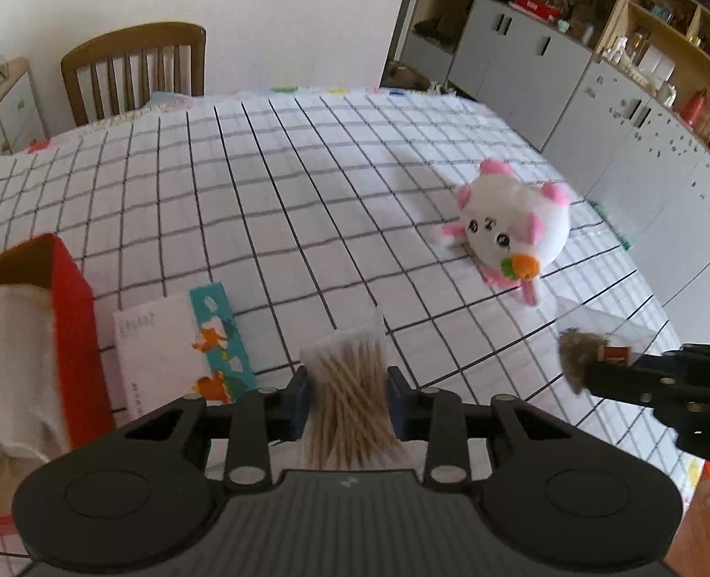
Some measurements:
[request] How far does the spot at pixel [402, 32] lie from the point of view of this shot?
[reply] 94.5 inches.
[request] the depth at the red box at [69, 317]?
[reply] 6.2 inches.
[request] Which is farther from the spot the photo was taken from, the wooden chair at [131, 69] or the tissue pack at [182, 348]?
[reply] The wooden chair.
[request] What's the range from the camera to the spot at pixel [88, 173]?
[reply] 11.2 inches.
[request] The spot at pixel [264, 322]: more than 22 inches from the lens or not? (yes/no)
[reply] No.
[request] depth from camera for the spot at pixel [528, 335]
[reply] 11.0 inches.
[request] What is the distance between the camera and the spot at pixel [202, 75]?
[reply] 29.7 inches.
